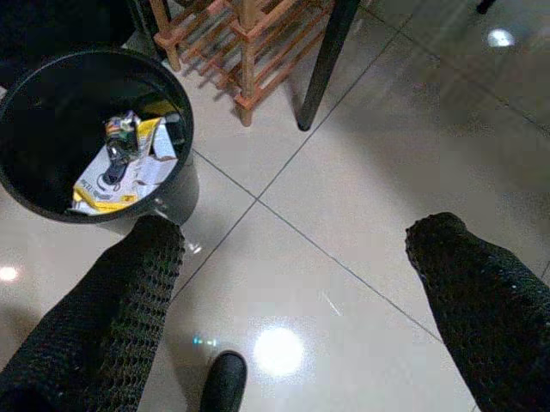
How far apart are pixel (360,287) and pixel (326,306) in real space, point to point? 7.5 cm
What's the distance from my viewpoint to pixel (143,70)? 48.6 cm
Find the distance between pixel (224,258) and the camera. 65.1 cm
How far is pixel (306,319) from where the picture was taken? 62.4 cm
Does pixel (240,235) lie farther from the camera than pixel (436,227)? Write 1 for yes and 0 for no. 1
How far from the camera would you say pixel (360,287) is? 65.2 cm
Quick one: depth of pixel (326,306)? 63.3 cm
